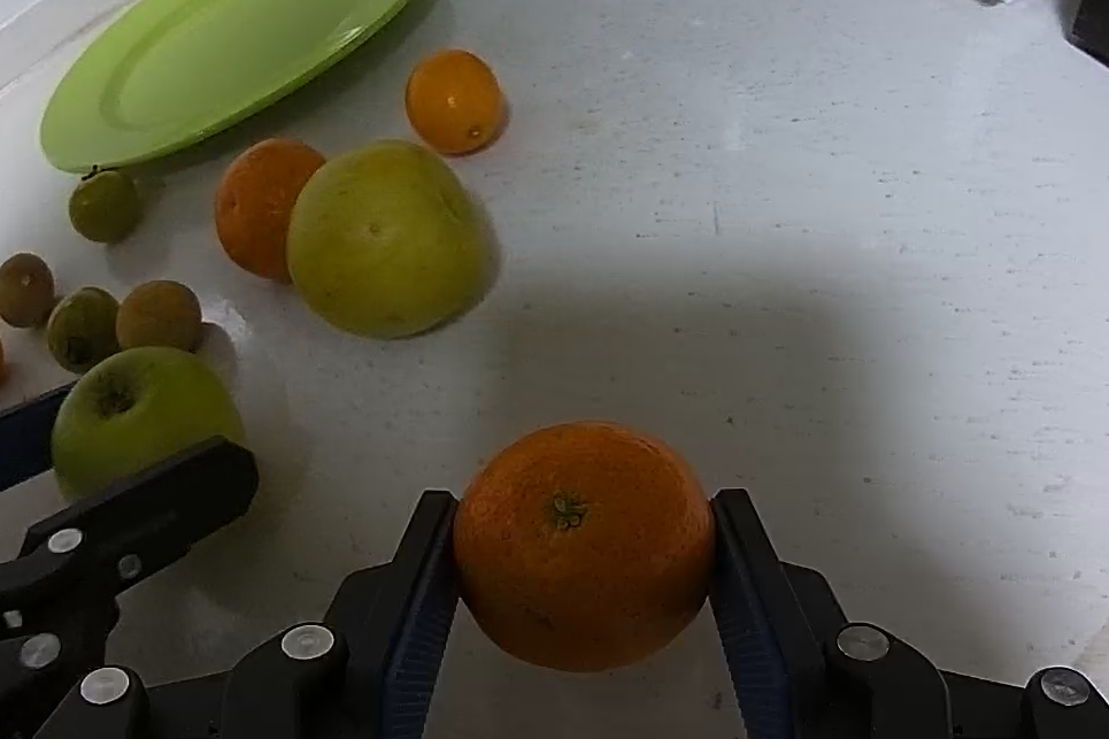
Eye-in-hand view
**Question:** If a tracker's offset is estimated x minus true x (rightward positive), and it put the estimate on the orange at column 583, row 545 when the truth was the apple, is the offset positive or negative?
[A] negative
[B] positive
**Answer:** [B] positive

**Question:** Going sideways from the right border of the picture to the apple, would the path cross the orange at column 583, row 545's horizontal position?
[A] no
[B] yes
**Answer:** [B] yes

